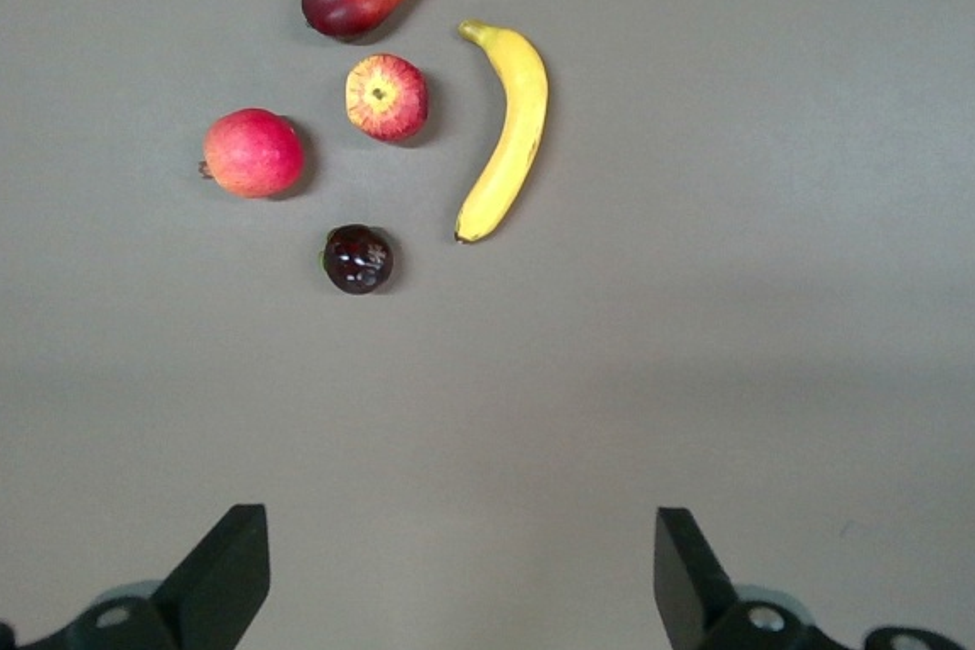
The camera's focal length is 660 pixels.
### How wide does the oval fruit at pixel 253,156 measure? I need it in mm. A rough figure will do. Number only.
78

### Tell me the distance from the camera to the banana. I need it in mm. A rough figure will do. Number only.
549

